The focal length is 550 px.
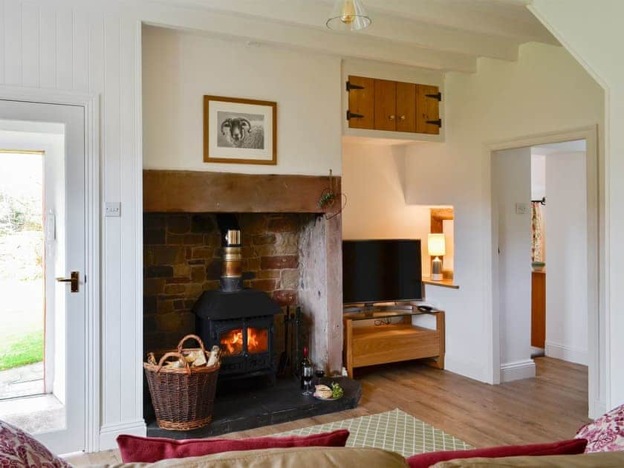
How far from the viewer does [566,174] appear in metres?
5.73

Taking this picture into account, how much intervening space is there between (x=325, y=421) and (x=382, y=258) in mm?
1882

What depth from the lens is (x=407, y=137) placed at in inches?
202

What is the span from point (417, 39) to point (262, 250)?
2.15 meters

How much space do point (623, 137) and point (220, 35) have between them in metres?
2.68

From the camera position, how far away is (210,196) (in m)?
4.04

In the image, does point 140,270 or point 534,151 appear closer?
point 140,270

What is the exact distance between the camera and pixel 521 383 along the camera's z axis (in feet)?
16.0

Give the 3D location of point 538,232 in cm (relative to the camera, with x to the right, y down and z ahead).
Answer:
(287, -1, 693)

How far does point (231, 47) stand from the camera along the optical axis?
4.14 metres

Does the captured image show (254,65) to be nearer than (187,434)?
No

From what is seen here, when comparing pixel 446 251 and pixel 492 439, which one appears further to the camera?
pixel 446 251

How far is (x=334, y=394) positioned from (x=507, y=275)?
2.06 meters

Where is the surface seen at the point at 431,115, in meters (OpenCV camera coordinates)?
(1.16, -1.14, 5.27)

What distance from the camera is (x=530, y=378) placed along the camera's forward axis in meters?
5.04

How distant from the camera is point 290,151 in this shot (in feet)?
14.4

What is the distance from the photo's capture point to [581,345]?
552 cm

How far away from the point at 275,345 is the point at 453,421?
1.66 metres

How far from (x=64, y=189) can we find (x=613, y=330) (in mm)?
3275

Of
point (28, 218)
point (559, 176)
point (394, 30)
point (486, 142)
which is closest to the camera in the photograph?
point (28, 218)

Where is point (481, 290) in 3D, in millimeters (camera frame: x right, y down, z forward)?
(1516, 503, 4902)

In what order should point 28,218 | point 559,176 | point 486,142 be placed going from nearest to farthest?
point 28,218, point 486,142, point 559,176

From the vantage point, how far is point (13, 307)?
11.0 ft
